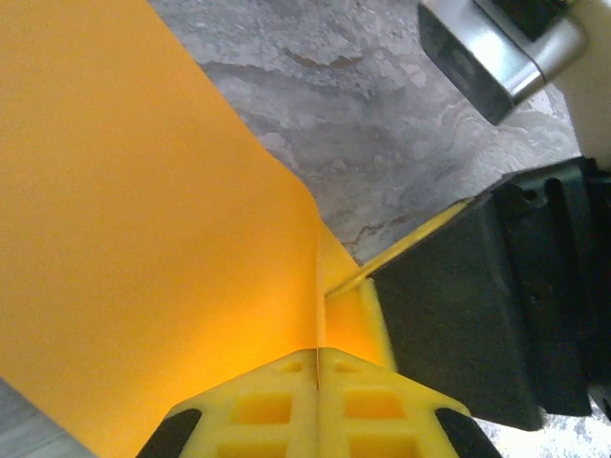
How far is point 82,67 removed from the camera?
109 millimetres

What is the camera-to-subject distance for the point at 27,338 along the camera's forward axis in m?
0.093

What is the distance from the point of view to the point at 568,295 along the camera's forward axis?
0.092 meters

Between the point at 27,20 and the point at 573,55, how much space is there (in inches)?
5.72

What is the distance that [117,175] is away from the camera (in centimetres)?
10.9

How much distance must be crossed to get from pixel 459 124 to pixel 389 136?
5.3 centimetres

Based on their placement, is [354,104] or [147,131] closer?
[147,131]

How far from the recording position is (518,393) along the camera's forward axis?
92mm

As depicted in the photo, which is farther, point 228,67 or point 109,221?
point 228,67

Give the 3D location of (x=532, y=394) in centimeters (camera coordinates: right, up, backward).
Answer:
(5.5, -4.1, -9.2)

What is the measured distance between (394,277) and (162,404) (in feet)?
0.246

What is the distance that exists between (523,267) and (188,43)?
0.412 feet

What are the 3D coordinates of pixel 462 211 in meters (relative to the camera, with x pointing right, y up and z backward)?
(0.040, 0.005, -0.097)

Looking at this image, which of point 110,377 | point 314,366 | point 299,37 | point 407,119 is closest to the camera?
point 314,366

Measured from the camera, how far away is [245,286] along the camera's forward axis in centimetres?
12.3

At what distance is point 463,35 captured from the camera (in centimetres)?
10.2

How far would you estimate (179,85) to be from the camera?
12.3 cm
